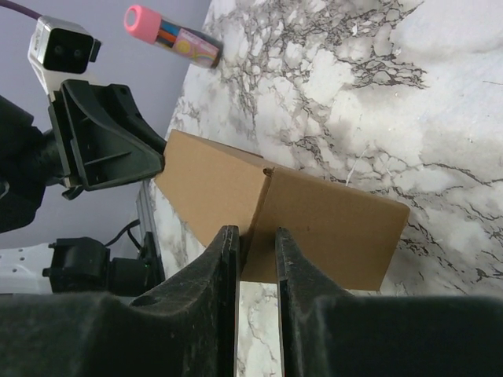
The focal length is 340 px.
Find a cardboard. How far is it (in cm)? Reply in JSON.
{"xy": [225, 188], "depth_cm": 17.1}
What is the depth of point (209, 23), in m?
0.601
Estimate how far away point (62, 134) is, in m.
0.299
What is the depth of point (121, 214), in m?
0.816
